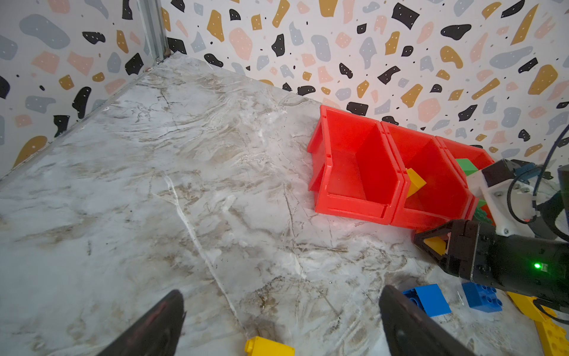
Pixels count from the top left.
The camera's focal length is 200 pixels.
the yellow brick at (434,244) sideways correction: right: 247 mm
the yellow brick at (434,244) distance along gripper axis: 180 mm
